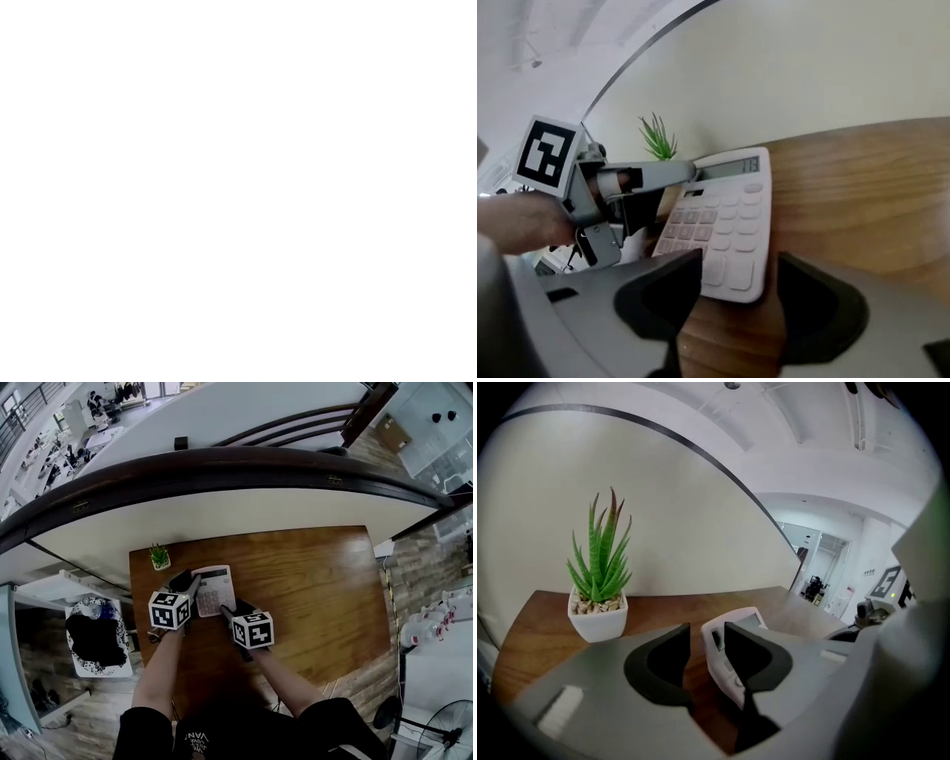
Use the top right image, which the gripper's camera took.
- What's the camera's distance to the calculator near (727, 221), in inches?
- That's 5.3 inches.
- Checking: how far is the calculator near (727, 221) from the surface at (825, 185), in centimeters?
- About 11.0 centimeters.
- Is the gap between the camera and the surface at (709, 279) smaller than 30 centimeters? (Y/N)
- Y
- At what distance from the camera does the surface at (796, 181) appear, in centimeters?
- Approximately 16.0 centimeters.
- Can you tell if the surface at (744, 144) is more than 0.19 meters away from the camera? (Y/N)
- Y
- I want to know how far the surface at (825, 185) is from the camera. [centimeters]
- The camera is 13.5 centimeters from the surface at (825, 185).
